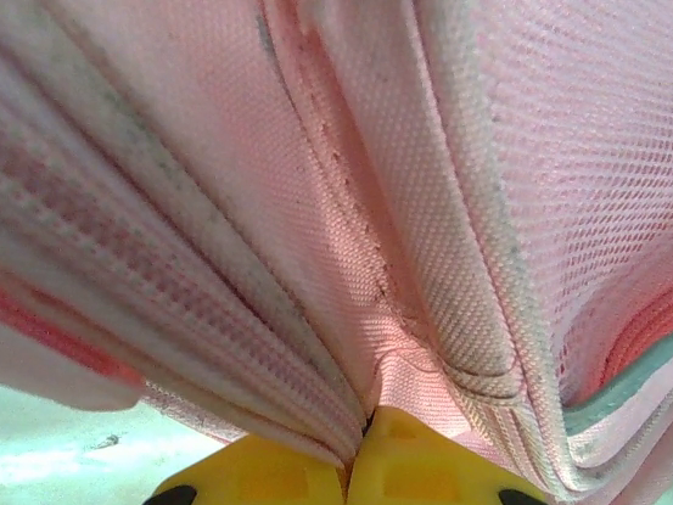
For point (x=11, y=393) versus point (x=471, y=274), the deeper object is point (x=11, y=393).
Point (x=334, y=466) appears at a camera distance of 6.9 cm.
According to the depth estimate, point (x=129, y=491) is 14.6 cm from the camera.
